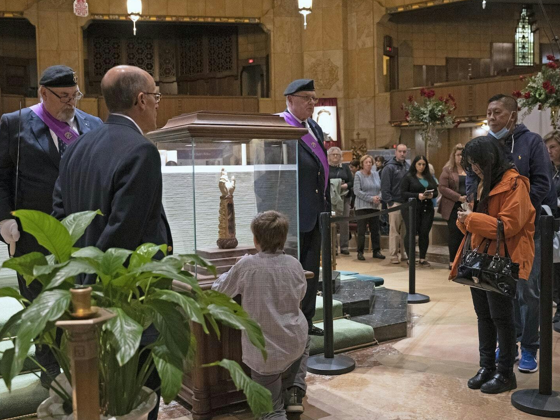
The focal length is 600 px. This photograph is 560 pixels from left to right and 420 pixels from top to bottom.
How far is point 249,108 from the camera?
50.0 ft

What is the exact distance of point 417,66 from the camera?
55.9 feet

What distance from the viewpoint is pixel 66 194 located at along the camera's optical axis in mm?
2163

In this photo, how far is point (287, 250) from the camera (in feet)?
12.2

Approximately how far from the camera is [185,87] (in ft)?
58.3

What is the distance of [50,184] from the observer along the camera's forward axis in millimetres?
2965

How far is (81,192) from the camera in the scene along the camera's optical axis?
2.05 metres

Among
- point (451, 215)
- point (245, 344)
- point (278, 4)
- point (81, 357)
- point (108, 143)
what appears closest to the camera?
point (81, 357)

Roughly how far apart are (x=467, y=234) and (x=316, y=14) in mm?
12552

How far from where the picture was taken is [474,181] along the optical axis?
362 centimetres

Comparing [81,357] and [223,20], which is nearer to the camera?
[81,357]

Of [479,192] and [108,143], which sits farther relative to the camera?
[479,192]

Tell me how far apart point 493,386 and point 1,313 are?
299 centimetres

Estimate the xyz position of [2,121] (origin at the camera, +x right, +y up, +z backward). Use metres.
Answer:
(-1.33, 0.42, -2.88)

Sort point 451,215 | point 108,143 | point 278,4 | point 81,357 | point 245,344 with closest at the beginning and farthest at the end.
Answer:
1. point 81,357
2. point 108,143
3. point 245,344
4. point 451,215
5. point 278,4

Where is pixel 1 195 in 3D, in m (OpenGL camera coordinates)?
(-1.34, 0.07, -2.90)

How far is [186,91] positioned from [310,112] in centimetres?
1461

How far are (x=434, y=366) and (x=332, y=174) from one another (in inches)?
188

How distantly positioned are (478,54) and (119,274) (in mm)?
18012

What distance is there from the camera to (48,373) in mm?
1372

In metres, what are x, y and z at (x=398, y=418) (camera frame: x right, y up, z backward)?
(0.62, -1.09, -3.12)

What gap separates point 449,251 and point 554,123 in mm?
2742

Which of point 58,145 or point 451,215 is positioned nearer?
point 58,145
